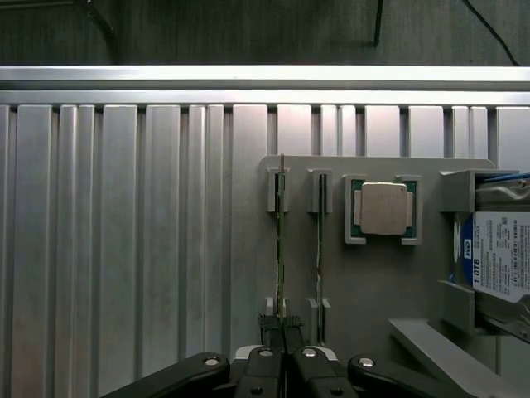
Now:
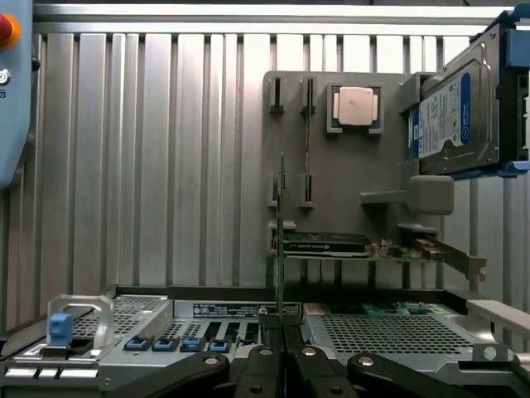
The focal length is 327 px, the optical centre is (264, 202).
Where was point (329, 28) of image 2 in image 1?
[346, 97]
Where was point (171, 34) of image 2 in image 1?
[137, 105]
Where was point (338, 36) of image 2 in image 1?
[358, 106]
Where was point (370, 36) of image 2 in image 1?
[400, 106]
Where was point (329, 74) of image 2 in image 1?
[347, 160]
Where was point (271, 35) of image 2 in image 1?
[269, 105]
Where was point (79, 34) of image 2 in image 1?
[16, 105]
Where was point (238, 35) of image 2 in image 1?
[226, 105]
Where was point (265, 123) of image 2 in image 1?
[262, 223]
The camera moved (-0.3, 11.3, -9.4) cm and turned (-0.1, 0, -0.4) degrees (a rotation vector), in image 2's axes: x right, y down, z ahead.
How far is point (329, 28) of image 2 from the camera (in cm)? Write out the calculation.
Same point in image 1: (346, 97)
Lens distortion: small
Without the rotation = (346, 97) rotated by (0.1, 0, 0.4) degrees = (347, 97)
Parallax in y = 97 − 28 = 69 px
Pixels from centre = 97 − 202 = -105 px
Depth = (focal length × move down − pixels from centre × move ahead) / parallax = (327 × 11.3 − (-105) × (-9.4)) / 69 = (3695.1 − 987) / 69 = 2708.1 / 69 = 39.2 cm
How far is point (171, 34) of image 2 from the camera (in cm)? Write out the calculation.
Same point in image 1: (137, 105)
Lens distortion: small
Without the rotation = (137, 105) rotated by (0.1, 0, 0.4) degrees = (138, 103)
Parallax in y = 103 − 34 = 69 px
Pixels from centre = 103 − 202 = -99 px
Depth = (focal length × move down − pixels from centre × move ahead) / parallax = (327 × 11.3 − (-99) × (-9.4)) / 69 = (3695.1 − 930.6) / 69 = 2764.5 / 69 = 40.1 cm
